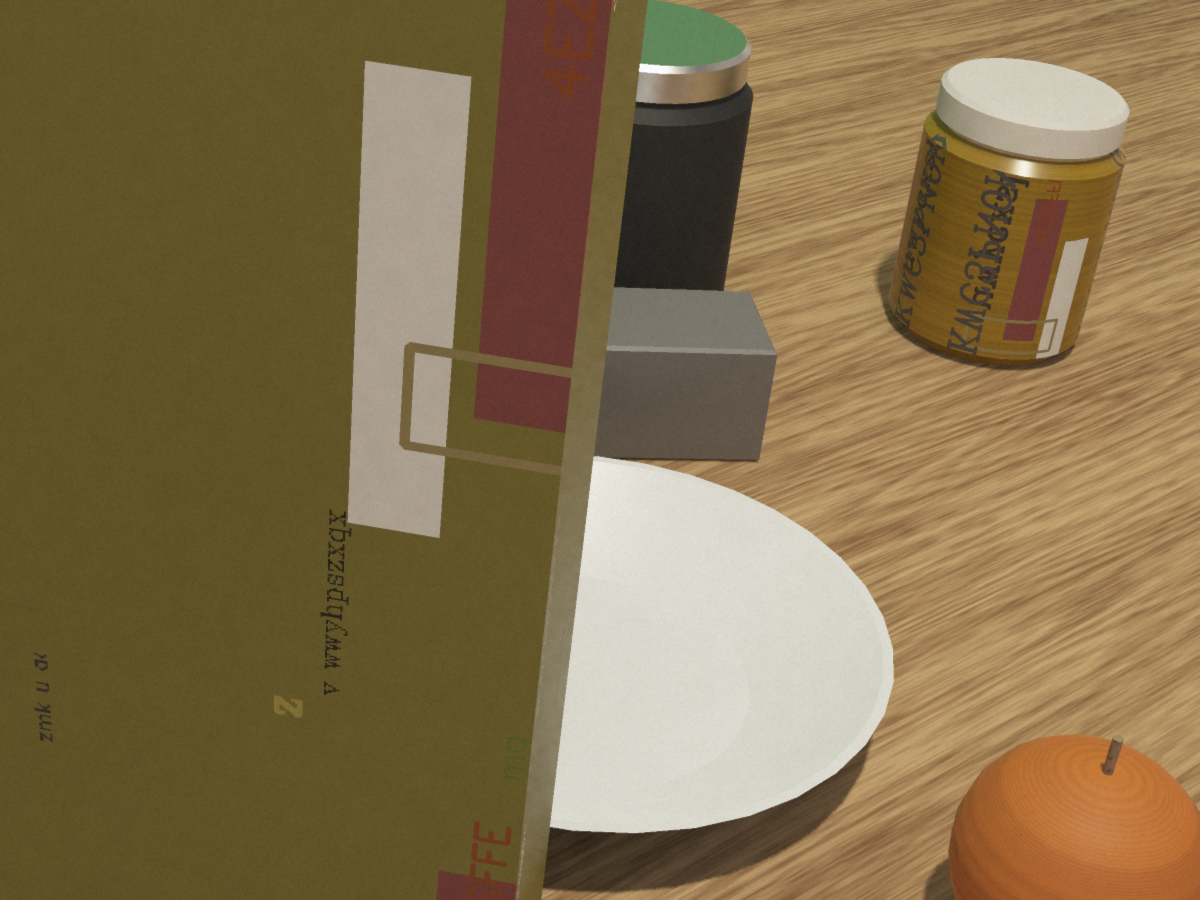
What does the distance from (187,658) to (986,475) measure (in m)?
0.377

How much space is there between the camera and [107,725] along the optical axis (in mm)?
350

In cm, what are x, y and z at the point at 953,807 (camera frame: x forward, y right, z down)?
(49.8, 9.5, 9.6)

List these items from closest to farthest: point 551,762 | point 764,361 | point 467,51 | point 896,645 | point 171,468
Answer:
point 467,51, point 171,468, point 551,762, point 896,645, point 764,361

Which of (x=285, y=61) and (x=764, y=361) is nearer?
(x=285, y=61)

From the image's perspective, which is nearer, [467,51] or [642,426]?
[467,51]

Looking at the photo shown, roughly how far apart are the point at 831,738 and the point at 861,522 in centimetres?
14.1

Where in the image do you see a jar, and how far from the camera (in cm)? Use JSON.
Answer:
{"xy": [1008, 210], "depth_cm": 68.2}

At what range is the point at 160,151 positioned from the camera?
0.942 ft

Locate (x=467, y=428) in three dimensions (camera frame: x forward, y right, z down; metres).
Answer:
(0.305, -0.022, -0.004)

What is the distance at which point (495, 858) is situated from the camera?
0.352 meters

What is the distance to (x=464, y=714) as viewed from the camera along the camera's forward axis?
1.101 ft

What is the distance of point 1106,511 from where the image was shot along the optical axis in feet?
2.089

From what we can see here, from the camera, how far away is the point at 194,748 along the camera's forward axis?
0.349m

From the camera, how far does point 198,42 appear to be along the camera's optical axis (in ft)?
0.909

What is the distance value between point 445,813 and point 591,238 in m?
0.119

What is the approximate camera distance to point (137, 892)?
1.218 ft

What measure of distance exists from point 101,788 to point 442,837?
67 millimetres
